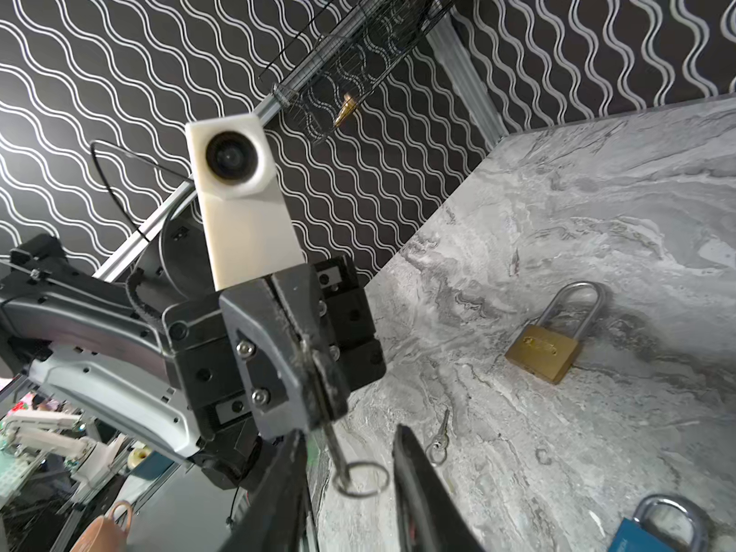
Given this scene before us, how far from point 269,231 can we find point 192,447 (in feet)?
1.115

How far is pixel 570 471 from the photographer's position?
0.262 meters

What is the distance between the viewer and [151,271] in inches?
7.89

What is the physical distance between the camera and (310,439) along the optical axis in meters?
0.480

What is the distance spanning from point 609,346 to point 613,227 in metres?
0.155

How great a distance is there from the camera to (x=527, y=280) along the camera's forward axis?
41.6 centimetres

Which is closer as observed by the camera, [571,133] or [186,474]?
[571,133]

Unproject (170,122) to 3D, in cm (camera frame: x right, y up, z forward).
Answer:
(-36.8, 26.7, 54.4)

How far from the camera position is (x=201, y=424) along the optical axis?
148 millimetres

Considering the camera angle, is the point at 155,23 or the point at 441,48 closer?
the point at 155,23

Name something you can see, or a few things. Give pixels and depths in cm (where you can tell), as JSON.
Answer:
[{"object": "brass padlock", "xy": [542, 351], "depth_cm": 32.5}, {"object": "key", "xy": [332, 444]}]

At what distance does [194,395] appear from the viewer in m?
0.143

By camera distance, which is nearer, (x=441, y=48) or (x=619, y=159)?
(x=619, y=159)

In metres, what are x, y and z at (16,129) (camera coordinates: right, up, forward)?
(-0.583, 0.227, 0.468)

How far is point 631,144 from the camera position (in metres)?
0.452

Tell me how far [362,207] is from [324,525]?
1.826 ft

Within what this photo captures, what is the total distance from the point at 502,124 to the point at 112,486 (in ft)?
5.297

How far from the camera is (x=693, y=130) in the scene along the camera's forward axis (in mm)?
402
